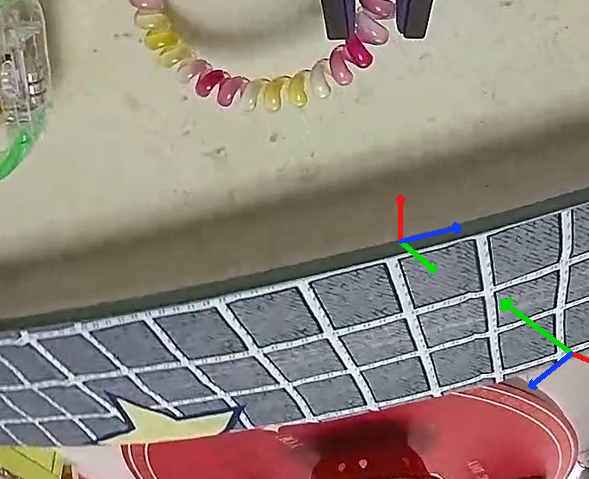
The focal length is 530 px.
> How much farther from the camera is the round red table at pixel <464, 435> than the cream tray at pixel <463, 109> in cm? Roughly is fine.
about 49 centimetres
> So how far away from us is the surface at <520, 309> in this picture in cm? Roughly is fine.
about 26 centimetres
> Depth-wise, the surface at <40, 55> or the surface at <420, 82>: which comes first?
the surface at <40, 55>
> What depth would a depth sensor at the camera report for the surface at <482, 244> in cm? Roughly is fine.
about 21 centimetres
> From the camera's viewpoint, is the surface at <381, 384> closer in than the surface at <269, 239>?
nope
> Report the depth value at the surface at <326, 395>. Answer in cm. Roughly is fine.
about 31 centimetres
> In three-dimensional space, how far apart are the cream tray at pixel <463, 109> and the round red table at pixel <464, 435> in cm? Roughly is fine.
about 60 centimetres
